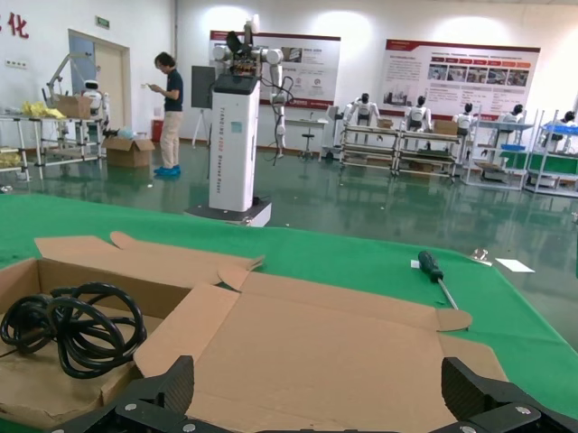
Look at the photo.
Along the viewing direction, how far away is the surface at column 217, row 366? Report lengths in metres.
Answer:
0.31
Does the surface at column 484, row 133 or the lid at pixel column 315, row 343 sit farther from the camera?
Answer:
surface at column 484, row 133
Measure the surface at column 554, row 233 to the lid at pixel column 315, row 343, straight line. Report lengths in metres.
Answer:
4.36
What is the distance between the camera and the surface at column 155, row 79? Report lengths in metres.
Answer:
6.71
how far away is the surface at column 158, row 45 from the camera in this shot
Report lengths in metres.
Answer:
6.61
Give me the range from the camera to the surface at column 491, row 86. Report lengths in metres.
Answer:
5.99
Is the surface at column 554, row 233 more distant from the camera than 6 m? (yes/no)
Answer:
no
